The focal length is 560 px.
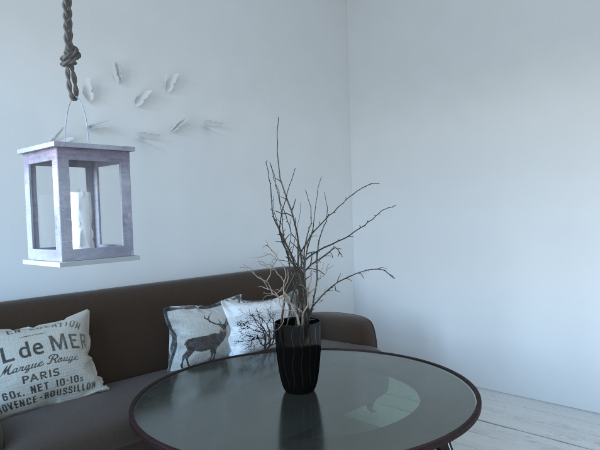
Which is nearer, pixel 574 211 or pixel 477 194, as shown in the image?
pixel 574 211

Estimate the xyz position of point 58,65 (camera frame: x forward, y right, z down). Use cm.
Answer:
(278, -119, -79)

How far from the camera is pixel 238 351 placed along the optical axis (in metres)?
2.84

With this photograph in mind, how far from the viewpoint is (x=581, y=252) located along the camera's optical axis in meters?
3.15

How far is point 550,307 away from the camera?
329 centimetres

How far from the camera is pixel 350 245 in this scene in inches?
171

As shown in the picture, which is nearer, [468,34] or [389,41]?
[468,34]

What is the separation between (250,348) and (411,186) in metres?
1.76

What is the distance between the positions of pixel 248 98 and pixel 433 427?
250cm

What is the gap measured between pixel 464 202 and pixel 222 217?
1.57 m

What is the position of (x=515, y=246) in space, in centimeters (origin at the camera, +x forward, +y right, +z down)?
(342, 133, 13)

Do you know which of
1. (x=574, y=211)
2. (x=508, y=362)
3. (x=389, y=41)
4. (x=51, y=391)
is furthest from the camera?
(x=389, y=41)

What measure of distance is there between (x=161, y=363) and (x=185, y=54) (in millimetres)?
1769

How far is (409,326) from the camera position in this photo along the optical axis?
4.00 meters

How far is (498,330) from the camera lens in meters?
3.52

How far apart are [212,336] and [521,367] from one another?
6.38 feet

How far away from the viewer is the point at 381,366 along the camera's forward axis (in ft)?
7.98

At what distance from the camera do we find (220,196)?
11.4 ft

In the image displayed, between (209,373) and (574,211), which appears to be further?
(574,211)

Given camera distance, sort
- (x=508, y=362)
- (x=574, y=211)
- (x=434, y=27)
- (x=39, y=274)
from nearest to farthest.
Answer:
(x=39, y=274) → (x=574, y=211) → (x=508, y=362) → (x=434, y=27)

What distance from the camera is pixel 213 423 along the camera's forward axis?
183cm

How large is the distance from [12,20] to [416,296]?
2935 millimetres

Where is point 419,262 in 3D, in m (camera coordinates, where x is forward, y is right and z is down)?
(3.92, 0.85, 0.26)
